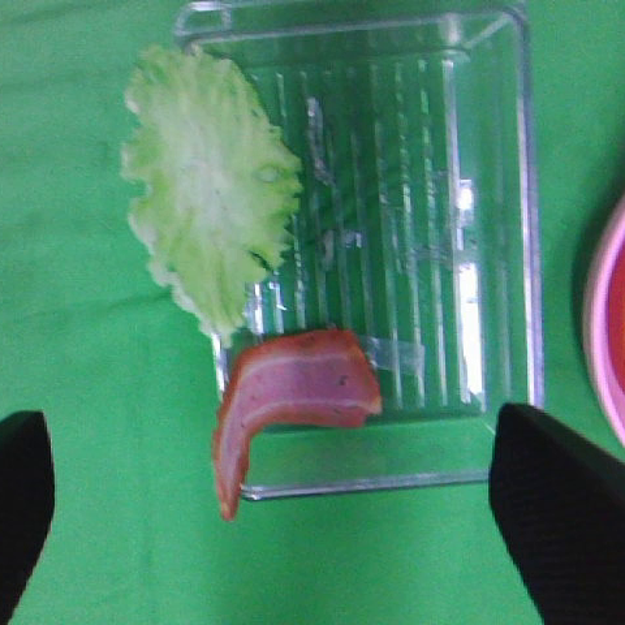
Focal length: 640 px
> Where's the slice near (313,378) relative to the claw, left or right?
Right, judging by the image.
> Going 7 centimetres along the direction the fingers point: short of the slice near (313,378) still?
yes
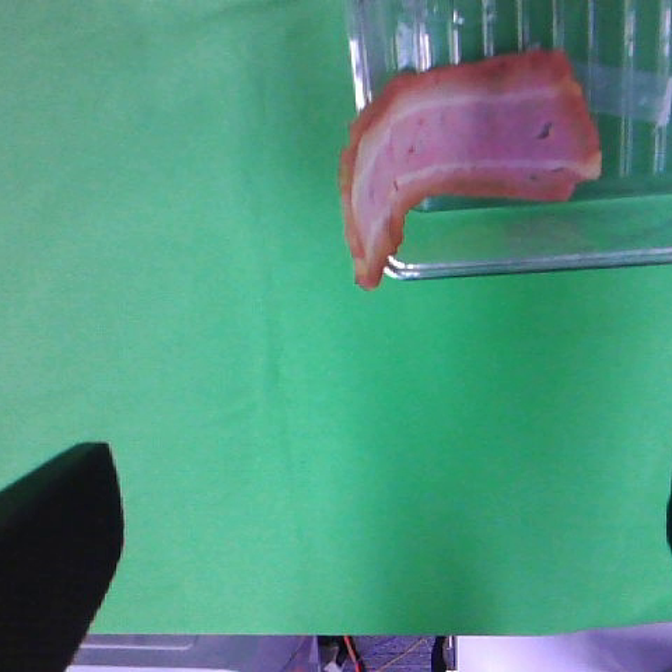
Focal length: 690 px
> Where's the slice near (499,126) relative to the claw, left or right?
Right, judging by the image.
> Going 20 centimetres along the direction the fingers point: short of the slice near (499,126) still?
no
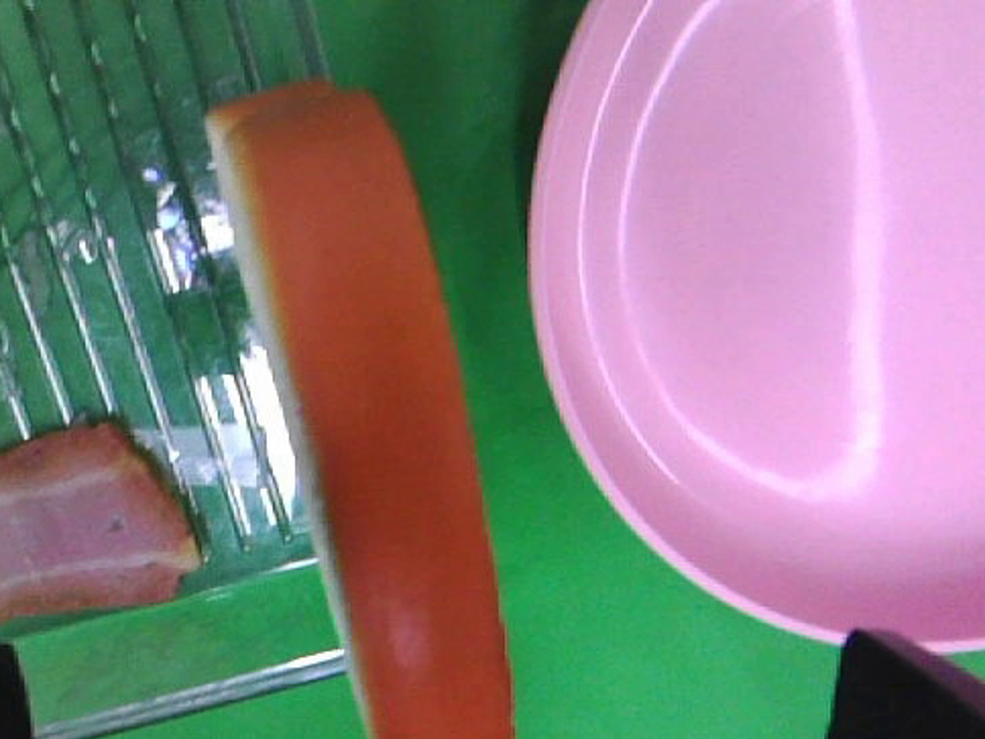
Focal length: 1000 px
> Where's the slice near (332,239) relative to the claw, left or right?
Left, judging by the image.
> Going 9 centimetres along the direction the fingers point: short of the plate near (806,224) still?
yes
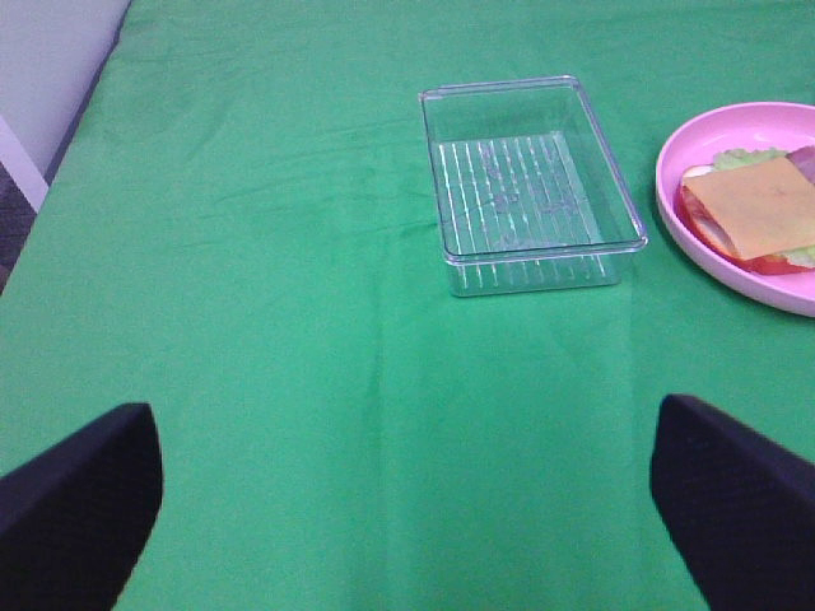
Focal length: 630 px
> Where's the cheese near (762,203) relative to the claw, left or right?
Right, judging by the image.
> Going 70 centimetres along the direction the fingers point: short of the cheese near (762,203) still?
no
